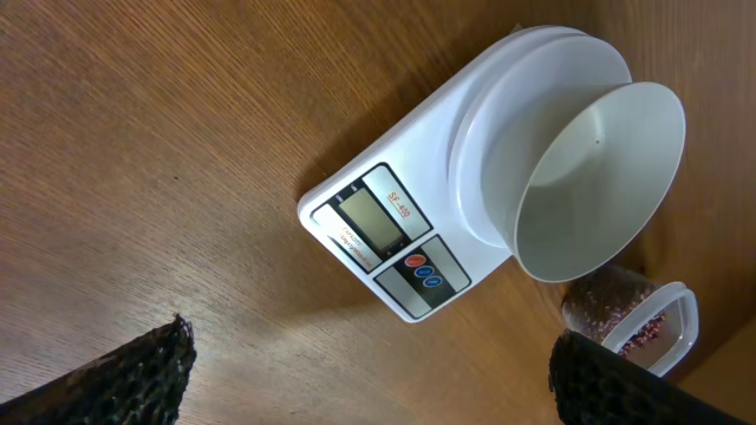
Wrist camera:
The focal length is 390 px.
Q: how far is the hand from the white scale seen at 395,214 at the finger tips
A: 154 mm
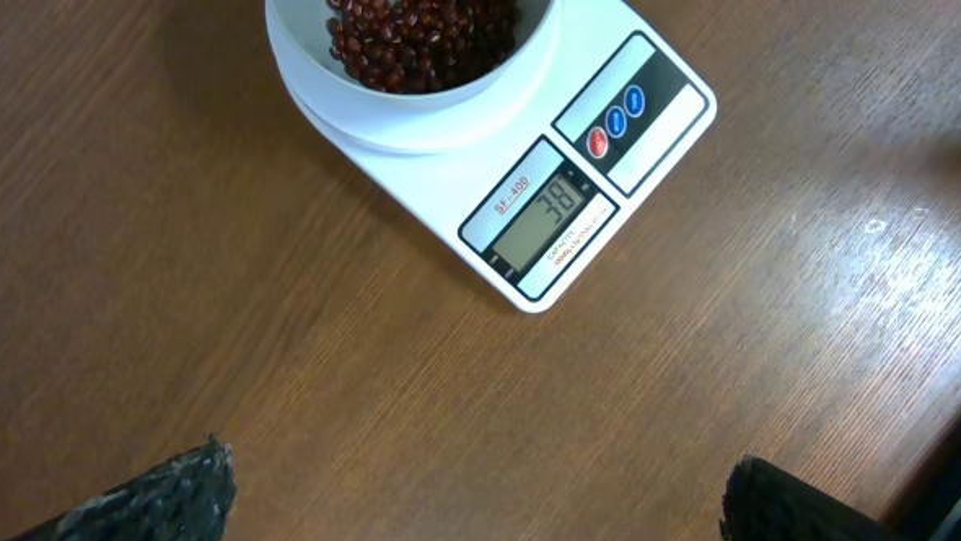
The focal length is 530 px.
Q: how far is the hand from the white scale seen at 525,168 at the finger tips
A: 201 mm
